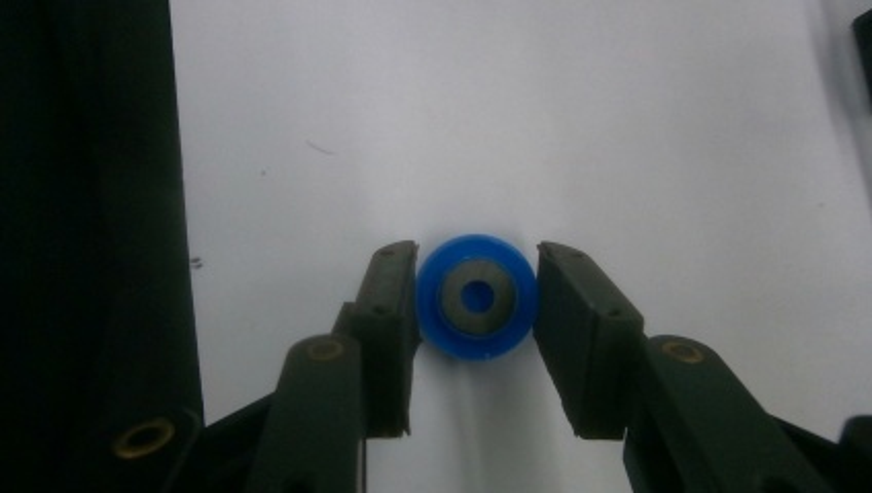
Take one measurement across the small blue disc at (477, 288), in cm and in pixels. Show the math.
Actual size: about 2.5 cm
Opposite edges: (477, 235), (477, 358)
Size in the image = 358 - 235 = 123 px
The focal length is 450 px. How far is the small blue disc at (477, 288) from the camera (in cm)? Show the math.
Distance = focal length * actual size / size in the image = 450 * 2.5 / 123 = 9.1 cm
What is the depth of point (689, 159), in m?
0.122
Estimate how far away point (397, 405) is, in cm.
7.1
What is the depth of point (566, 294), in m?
0.079
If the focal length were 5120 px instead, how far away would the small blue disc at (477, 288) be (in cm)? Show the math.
Distance = focal length * actual size / size in the image = 5120 * 2.5 / 123 = 104.1 cm
